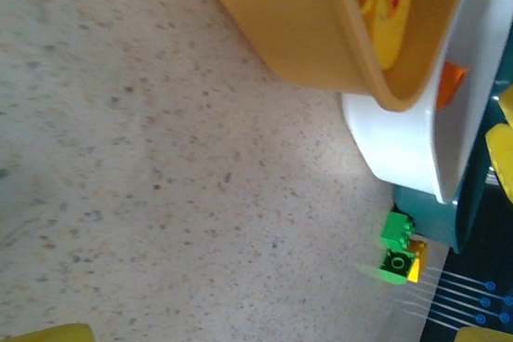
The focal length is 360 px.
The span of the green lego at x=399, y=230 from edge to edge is 3.2 cm.
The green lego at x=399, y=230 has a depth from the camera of 37.7 cm.
